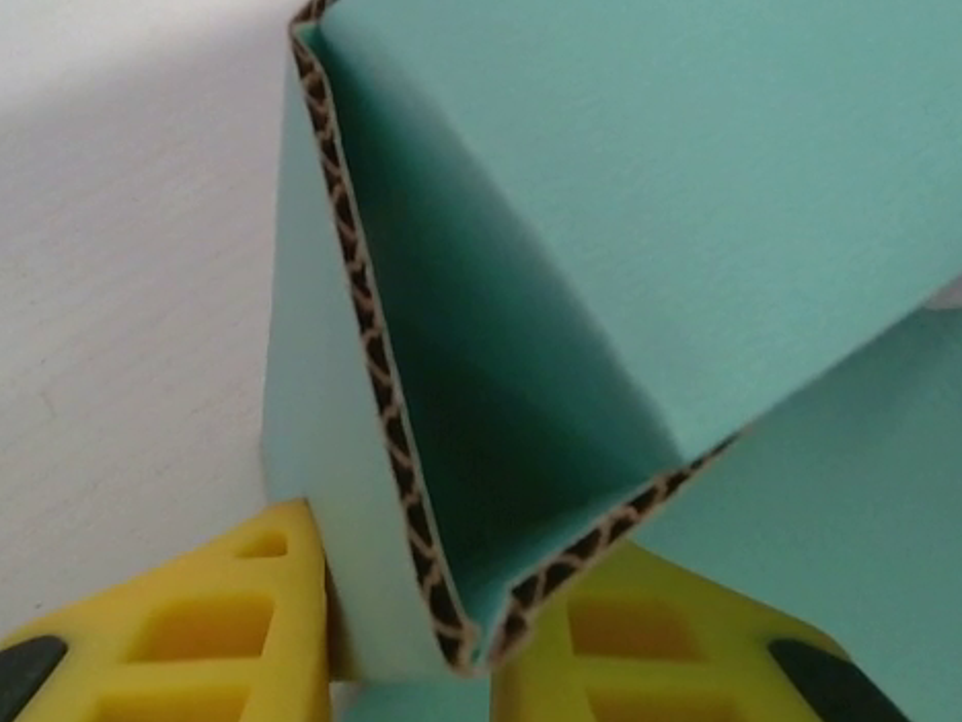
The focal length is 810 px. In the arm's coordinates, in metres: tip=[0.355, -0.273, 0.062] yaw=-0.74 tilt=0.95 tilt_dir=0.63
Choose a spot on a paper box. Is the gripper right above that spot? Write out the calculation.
Paper box: pixel (625, 161)
Going straight down, the gripper lands at: (432, 554)
Gap right in the picture ≈ 0.004 m
Gap up in the picture ≈ 0.025 m
Picture right, in the arm's axes = (cos(yaw), sin(yaw)) = (cos(-0.74), sin(-0.74)) = (0.738, -0.674)
Picture up, in the arm's axes = (-sin(yaw), cos(yaw)) = (0.674, 0.738)
Move = gap right * picture right + gap up * picture up = 0.004 * (0.738, -0.674) + 0.025 * (0.674, 0.738) = (0.020, 0.016) m
New position = tip + move = (0.355, -0.273) + (0.020, 0.016) = (0.375, -0.257) m
Length of the move = sqrt(0.020^2 + 0.016^2) = 0.026 m
Lined up (within 0.02 m)? 0.026 >= 0.02, so no
